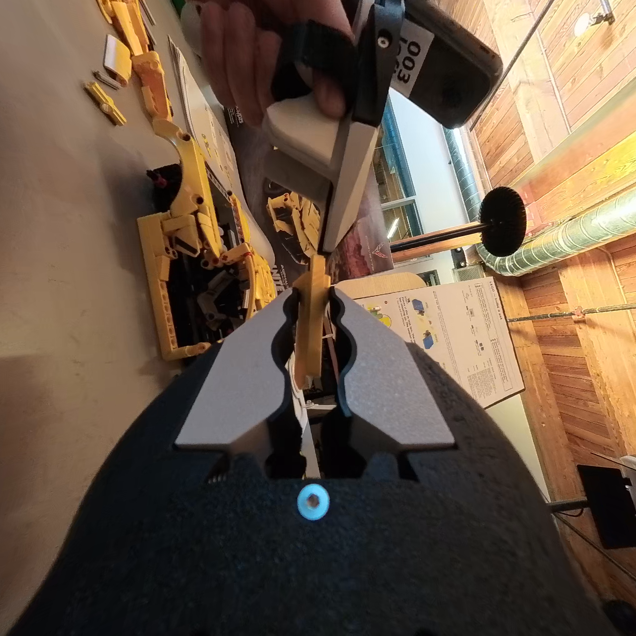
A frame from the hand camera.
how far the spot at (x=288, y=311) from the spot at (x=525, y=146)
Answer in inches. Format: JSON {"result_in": 176.2}
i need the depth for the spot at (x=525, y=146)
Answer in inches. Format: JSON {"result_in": 126.0}
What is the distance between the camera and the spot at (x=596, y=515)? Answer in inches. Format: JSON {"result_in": 23.1}
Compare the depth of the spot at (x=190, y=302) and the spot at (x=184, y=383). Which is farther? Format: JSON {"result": "spot at (x=190, y=302)"}
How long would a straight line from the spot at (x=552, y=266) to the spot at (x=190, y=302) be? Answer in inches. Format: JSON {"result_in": 169.2}
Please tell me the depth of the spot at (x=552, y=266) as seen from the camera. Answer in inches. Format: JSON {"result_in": 128.3}
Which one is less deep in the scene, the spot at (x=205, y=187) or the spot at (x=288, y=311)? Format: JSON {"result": "spot at (x=288, y=311)"}
